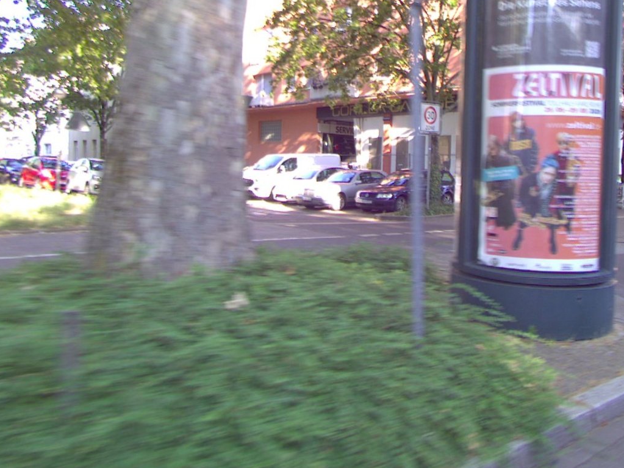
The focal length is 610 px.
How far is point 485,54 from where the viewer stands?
521 cm

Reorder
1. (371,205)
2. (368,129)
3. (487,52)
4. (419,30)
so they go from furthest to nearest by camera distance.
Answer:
1. (368,129)
2. (371,205)
3. (487,52)
4. (419,30)

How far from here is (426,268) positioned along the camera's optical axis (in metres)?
7.31

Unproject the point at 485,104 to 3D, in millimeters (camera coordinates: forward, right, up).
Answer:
(5235, 1553, 1102)

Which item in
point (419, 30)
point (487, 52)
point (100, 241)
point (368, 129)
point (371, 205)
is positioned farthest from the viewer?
point (368, 129)

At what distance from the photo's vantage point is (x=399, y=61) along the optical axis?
18.7 meters

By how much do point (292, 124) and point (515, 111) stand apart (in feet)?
99.5

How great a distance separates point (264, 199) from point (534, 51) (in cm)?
2092

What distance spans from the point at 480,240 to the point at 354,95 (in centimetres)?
2483

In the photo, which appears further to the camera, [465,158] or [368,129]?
[368,129]

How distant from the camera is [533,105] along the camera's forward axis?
503cm

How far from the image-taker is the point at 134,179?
161 inches

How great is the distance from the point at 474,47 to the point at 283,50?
12.3 m

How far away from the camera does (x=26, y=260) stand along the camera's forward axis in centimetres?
558

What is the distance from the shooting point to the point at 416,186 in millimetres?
3506

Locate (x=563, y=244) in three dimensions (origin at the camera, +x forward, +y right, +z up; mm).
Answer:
(5061, 2143, -88)

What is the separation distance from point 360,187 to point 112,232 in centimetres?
1761

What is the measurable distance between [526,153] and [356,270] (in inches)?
97.6

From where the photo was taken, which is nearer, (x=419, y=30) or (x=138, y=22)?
(x=419, y=30)

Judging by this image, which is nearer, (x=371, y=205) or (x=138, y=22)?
(x=138, y=22)

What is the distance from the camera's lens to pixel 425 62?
3.48m

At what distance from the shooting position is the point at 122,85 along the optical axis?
4.33m

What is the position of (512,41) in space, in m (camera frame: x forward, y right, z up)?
(5.05, 1.74, 1.60)
